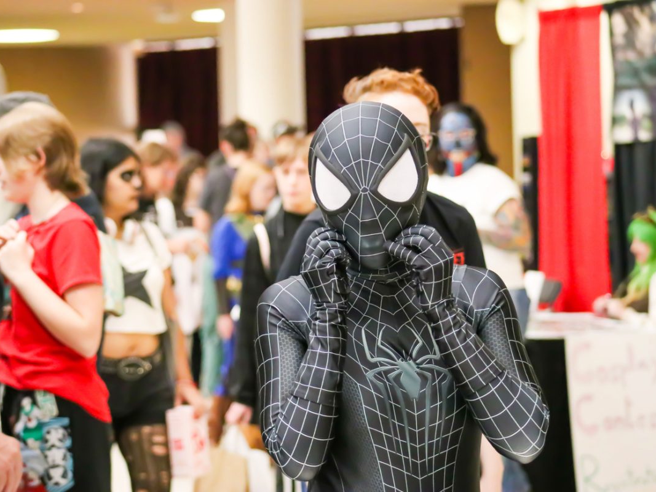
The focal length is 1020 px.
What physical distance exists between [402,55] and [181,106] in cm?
430

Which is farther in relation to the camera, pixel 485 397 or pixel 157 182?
pixel 157 182

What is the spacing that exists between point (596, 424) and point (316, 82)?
13.8 m

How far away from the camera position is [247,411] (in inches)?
140

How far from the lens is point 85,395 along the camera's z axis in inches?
100

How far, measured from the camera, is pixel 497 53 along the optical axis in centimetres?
1353

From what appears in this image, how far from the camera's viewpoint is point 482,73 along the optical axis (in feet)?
44.4

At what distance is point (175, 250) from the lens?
212 inches

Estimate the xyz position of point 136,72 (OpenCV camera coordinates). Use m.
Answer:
(-3.50, -3.17, 18.61)

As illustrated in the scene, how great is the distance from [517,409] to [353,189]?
0.42 metres

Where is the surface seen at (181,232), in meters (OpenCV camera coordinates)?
(-0.93, -0.09, 6.44)

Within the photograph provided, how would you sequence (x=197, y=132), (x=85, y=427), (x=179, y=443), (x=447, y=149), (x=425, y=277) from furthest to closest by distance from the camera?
(x=197, y=132)
(x=447, y=149)
(x=179, y=443)
(x=85, y=427)
(x=425, y=277)

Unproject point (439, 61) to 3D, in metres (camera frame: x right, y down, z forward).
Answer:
(1.85, -3.04, 16.82)

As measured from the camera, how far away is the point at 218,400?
16.1 ft

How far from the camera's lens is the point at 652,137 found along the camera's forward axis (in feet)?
20.7

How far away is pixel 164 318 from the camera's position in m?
3.45

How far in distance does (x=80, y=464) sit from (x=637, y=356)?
8.44 feet

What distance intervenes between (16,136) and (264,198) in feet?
8.96

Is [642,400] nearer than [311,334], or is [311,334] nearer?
[311,334]

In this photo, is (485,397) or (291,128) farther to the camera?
(291,128)

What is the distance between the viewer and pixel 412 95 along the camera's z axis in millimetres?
2302

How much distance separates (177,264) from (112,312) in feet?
11.4

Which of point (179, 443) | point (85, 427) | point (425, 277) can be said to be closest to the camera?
point (425, 277)
